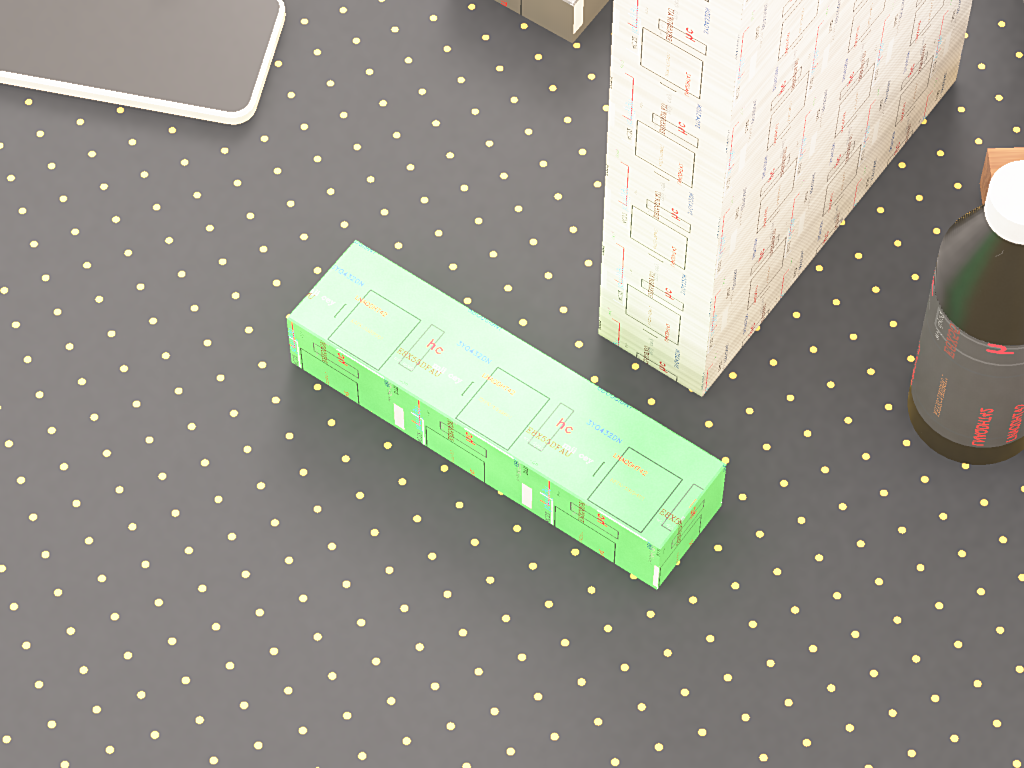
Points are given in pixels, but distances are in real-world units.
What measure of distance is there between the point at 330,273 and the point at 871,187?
0.249 metres

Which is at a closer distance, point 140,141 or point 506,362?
point 506,362

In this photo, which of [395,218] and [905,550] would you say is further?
[395,218]

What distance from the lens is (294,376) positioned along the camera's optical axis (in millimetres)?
1327

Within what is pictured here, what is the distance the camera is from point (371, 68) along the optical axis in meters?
1.410

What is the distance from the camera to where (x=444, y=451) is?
4.269 feet

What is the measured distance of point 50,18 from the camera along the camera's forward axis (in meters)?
1.414

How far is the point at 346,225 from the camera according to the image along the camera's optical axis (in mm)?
1366

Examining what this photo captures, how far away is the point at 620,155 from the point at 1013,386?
18.7cm

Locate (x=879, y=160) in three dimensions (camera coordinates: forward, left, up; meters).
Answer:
(1.365, -0.162, 0.098)

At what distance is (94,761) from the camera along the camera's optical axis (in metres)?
1.236

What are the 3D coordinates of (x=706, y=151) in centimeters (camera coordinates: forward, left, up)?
(117.4, -7.4, 8.8)

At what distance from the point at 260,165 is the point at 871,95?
0.908 ft

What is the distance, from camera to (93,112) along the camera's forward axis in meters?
1.397

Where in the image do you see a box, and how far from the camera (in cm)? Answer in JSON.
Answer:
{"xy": [507, 413], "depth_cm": 127.5}

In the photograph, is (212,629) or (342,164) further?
(342,164)

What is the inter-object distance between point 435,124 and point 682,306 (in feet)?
0.593

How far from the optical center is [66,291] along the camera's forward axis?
1349 millimetres
